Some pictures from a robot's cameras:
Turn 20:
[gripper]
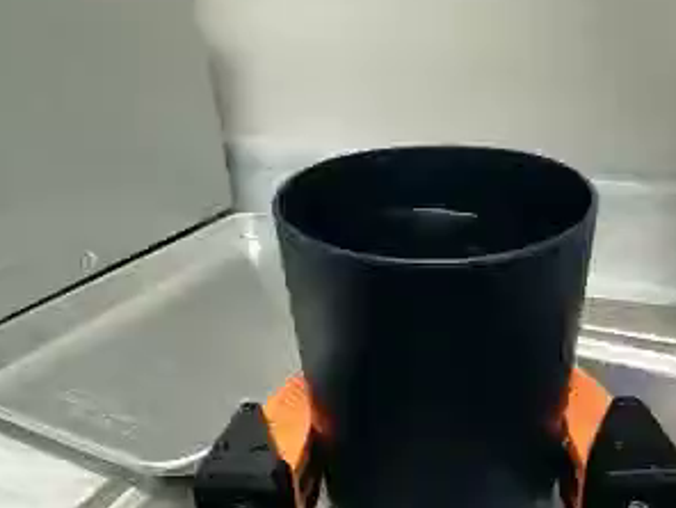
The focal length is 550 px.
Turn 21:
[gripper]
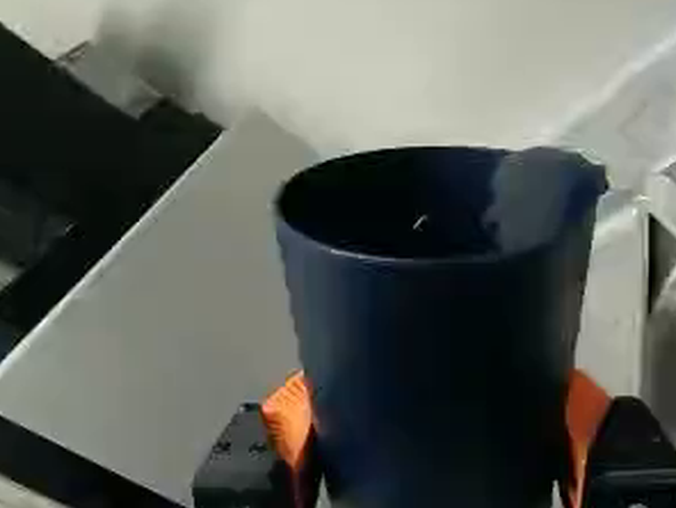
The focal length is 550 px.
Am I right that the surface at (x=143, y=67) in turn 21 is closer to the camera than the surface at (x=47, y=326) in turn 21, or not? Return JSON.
{"value": false}
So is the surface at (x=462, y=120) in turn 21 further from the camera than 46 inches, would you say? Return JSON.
{"value": false}
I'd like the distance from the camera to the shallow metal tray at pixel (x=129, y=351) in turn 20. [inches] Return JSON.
{"value_in": 17.8}
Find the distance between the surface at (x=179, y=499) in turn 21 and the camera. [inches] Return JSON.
{"value_in": 14.7}
